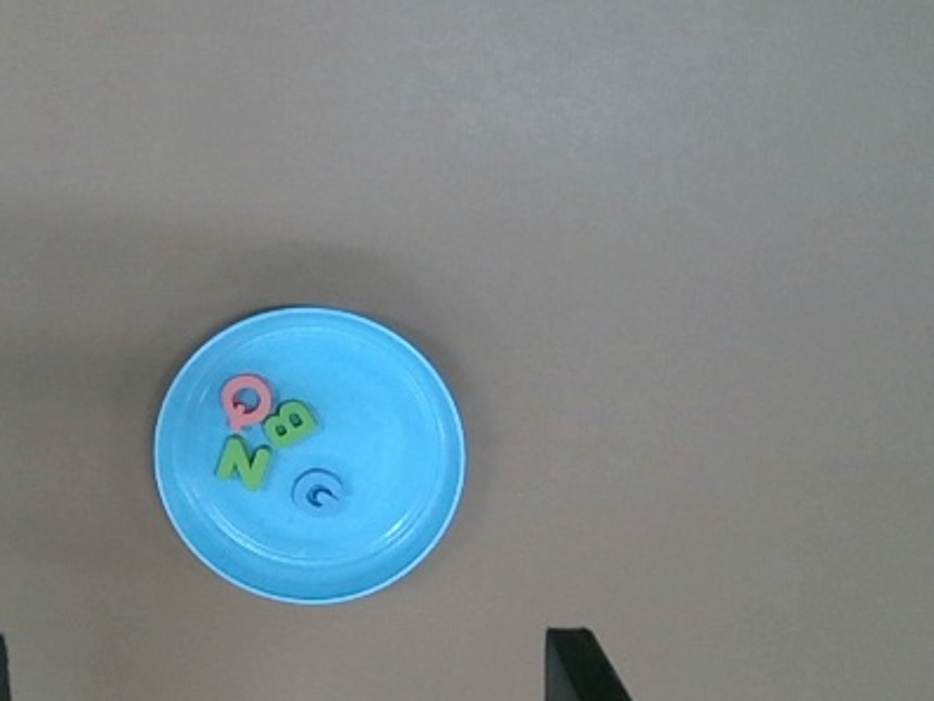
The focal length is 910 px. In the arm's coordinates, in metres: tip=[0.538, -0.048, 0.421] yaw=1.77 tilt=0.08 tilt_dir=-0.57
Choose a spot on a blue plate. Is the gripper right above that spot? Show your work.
Blue plate: at (379, 419)
Where the gripper would land: (351, 294)
Offset right in the picture: about 0.018 m
Offset up in the picture: about -0.081 m
Picture right, in the arm's axes = (cos(yaw), sin(yaw)) = (cos(1.77), sin(1.77)) = (-0.198, 0.980)
Picture up, in the arm's axes = (-sin(yaw), cos(yaw)) = (-0.980, -0.198)
Move = offset right * picture right + offset up * picture up = 0.018 * (-0.198, 0.980) + (-0.081) * (-0.980, -0.198) = (0.076, 0.034) m
Target = tip + move = (0.538, -0.048) + (0.076, 0.034) = (0.614, -0.014) m
Distance to move = sqrt(0.076^2 + 0.034^2) = 0.083 m
Lined up (within 0.02 m)? 0.083 >= 0.02, so no
